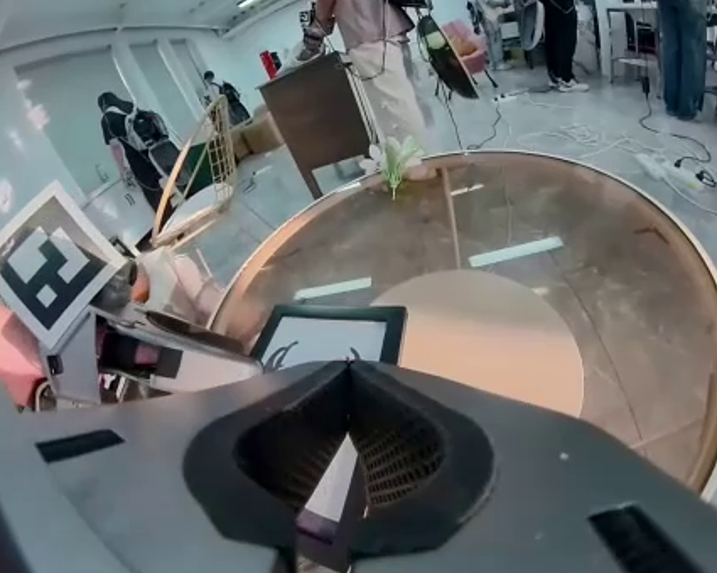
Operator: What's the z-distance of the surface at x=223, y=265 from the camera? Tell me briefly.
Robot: 135.8 centimetres or so.
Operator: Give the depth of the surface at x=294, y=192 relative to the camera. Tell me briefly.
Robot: Around 171.8 centimetres.
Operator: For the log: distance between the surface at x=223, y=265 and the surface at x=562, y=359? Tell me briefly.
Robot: 151.3 centimetres or so.
